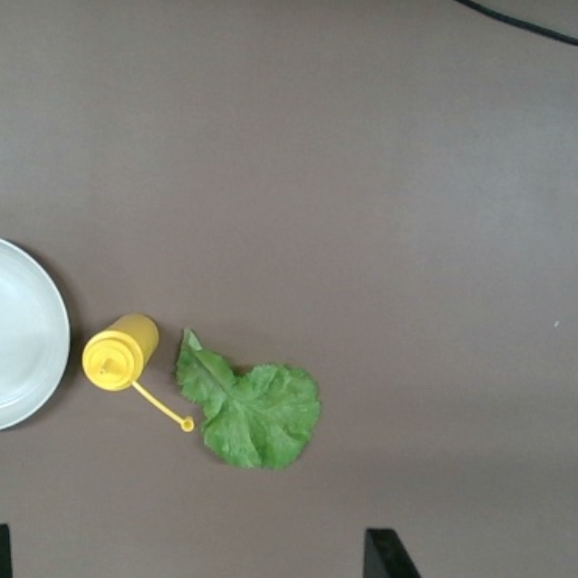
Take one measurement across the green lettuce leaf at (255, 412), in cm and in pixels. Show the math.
Actual span ≈ 14.0 cm
Edge pixels: (181, 386), (312, 433)
Span in the image = sqrt((312 - 181)^2 + (433 - 386)^2) = 139 px
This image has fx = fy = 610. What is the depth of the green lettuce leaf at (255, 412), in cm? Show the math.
Depth = focal length * actual span / span in the image = 610 * 14.0 / 139 = 61.4 cm
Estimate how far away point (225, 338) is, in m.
0.607
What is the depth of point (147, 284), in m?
0.597
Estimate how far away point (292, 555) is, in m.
0.641
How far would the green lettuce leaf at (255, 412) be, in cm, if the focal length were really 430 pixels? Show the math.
Depth = focal length * actual span / span in the image = 430 * 14.0 / 139 = 43.3 cm
